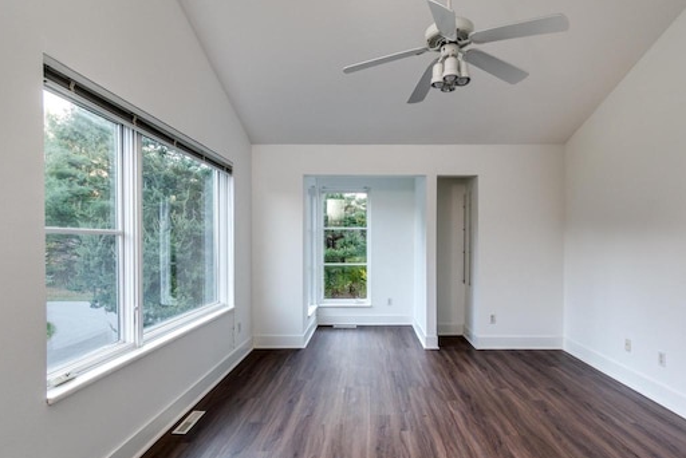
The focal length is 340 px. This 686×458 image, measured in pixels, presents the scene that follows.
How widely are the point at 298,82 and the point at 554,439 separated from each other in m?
3.66

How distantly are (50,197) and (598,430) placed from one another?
3633 mm

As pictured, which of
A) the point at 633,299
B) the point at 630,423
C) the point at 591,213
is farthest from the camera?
the point at 591,213

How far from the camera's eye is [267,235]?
4.32m

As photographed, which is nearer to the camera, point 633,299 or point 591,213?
point 633,299

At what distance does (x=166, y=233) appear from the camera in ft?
9.04

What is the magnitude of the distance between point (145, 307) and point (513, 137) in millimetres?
4142

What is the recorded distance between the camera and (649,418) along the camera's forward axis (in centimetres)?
232

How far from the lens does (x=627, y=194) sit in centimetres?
305

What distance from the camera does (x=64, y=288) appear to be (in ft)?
6.10

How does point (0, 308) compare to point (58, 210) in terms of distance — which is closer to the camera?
point (0, 308)

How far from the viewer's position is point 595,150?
3508 millimetres

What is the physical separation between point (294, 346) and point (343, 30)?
3.44 m

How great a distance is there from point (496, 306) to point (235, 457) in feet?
10.9

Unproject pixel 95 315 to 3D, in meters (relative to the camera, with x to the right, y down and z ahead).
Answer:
(-1.43, 0.51, 2.07)

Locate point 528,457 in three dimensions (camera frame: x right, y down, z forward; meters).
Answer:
(1.16, 1.42, 1.93)

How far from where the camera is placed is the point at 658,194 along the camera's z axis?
2703mm

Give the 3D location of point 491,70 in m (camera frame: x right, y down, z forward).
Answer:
(0.88, -0.92, 1.98)

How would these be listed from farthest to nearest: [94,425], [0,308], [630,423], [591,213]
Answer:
[591,213], [630,423], [94,425], [0,308]

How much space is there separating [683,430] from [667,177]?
194 centimetres

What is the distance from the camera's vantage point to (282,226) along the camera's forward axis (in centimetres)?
431

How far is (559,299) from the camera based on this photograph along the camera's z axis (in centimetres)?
400

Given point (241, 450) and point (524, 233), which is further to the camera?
point (524, 233)
